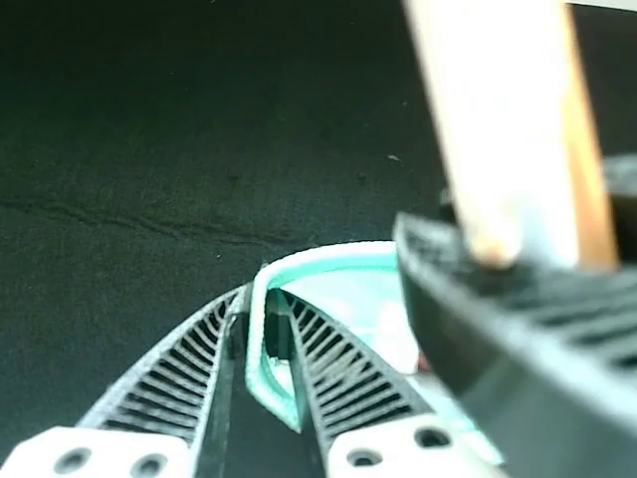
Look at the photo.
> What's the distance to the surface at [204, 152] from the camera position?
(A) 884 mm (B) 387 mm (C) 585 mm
B
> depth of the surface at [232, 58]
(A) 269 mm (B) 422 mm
B
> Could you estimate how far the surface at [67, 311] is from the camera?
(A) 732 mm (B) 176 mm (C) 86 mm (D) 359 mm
D
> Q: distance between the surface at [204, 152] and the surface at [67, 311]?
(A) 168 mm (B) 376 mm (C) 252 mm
A
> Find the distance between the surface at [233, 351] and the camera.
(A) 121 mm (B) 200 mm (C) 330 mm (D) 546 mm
A
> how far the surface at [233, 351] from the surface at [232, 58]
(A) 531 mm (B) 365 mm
B
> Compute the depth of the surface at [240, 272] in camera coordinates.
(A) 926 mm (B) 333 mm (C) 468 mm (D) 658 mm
B
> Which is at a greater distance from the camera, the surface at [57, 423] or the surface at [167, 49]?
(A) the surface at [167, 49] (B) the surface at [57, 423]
A
